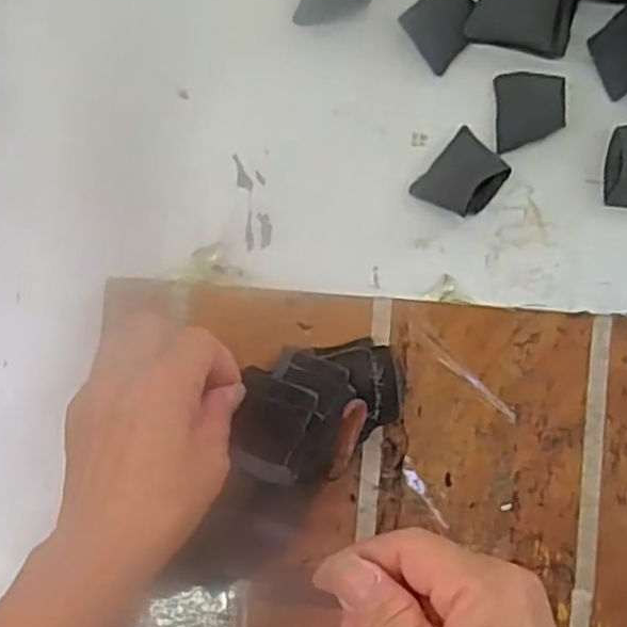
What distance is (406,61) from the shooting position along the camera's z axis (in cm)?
43.6

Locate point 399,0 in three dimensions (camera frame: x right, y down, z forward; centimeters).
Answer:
(4.4, -16.0, 43.7)

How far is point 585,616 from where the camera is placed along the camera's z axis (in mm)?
364

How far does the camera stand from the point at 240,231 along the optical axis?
1.359 feet

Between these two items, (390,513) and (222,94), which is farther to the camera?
(222,94)

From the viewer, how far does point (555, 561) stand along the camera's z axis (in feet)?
1.22

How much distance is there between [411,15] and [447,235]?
0.383ft

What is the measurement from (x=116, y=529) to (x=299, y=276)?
0.535ft

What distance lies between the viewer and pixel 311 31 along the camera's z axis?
442 mm

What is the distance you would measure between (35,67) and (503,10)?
243mm

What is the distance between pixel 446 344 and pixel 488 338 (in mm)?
21

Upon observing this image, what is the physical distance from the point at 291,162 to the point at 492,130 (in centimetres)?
10.5

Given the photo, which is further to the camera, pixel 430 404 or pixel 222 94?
pixel 222 94

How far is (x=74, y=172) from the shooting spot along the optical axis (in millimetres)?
418

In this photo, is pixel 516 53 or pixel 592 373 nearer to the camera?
pixel 592 373

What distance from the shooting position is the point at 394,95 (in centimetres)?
43.5

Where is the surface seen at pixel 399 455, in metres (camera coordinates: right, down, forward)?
(0.042, 0.070, 0.379)

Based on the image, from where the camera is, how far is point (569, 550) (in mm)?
371

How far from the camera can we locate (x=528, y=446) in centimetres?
38.1

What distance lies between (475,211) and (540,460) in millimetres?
132

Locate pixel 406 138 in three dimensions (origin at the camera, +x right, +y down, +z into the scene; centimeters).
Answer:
(4.8, -8.9, 43.0)
